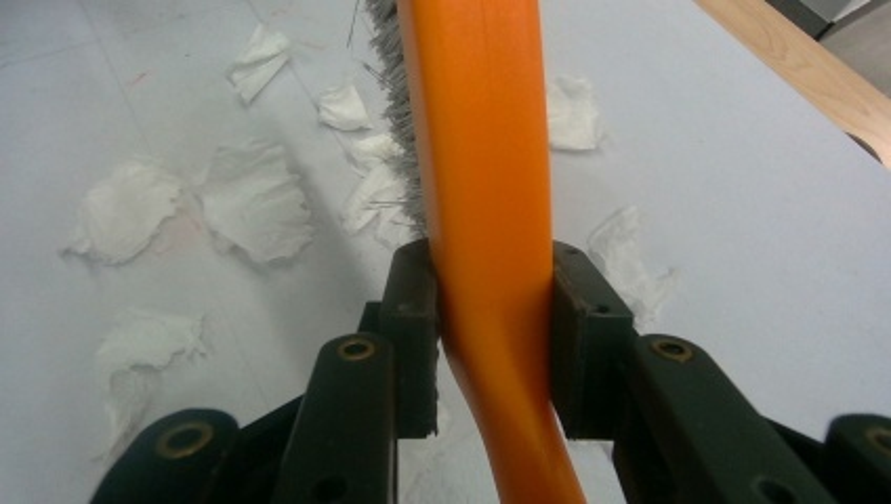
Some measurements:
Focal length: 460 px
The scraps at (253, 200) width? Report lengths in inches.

1.9 in

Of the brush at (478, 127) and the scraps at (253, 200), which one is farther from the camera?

the scraps

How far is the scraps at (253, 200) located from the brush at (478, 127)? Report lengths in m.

0.182 m

